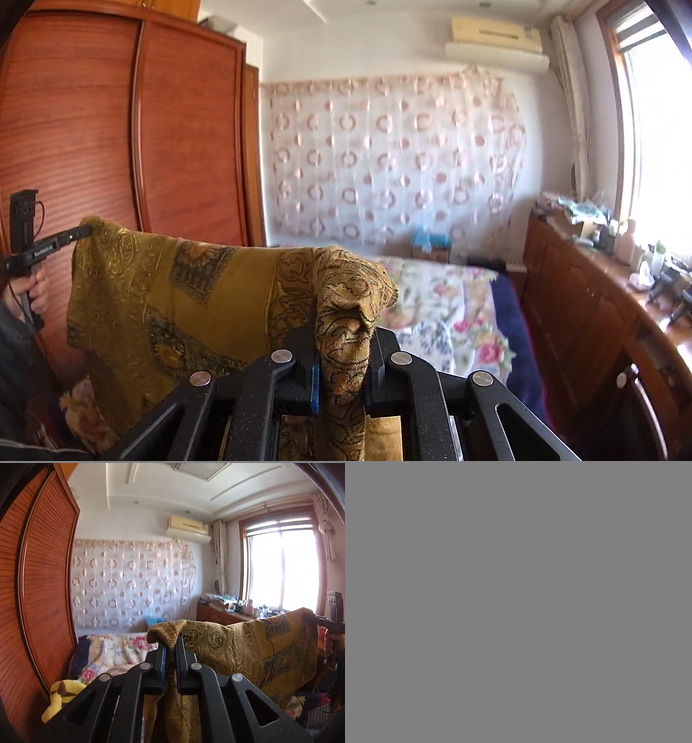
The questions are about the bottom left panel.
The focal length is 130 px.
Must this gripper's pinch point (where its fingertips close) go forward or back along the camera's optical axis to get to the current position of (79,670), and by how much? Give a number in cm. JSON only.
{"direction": "forward", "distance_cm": 54.8}

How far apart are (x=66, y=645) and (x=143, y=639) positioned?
84.1cm

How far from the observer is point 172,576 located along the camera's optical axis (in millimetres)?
2294

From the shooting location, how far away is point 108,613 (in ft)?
6.57

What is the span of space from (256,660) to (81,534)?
247.8cm

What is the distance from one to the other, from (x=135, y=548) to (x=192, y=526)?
107.3 centimetres

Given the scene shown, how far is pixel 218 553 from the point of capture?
2.23m

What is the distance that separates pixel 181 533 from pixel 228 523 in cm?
101.8

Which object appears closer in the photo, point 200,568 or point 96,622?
point 96,622

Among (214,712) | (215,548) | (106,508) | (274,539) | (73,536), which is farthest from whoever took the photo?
(215,548)

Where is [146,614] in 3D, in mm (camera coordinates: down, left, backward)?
(150, 433, -2258)

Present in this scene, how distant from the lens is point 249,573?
6.374 feet

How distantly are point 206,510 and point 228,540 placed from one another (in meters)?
0.71

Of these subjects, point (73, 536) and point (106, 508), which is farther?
point (106, 508)

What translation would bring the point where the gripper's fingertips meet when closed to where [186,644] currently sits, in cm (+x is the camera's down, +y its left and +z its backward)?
(0.6, -1.6, -0.7)

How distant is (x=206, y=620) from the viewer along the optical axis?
7.668 ft

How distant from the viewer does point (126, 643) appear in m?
1.30

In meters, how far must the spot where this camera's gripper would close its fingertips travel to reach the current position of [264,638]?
0.14

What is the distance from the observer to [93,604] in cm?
187.1

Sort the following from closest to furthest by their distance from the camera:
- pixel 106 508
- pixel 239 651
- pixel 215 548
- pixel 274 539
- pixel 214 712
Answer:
1. pixel 214 712
2. pixel 239 651
3. pixel 274 539
4. pixel 106 508
5. pixel 215 548

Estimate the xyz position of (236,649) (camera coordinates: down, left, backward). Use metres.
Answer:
(0.057, -0.084, -0.151)

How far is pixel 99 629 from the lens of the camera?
1.98 m

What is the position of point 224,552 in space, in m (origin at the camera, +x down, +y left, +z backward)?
(-1.015, -0.997, -2.195)

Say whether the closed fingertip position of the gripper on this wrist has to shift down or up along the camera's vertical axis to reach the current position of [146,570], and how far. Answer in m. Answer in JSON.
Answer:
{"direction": "up", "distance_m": 0.624}

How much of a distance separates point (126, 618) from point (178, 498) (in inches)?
86.25

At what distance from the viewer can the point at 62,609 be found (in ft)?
2.74

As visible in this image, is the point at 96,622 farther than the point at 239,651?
Yes
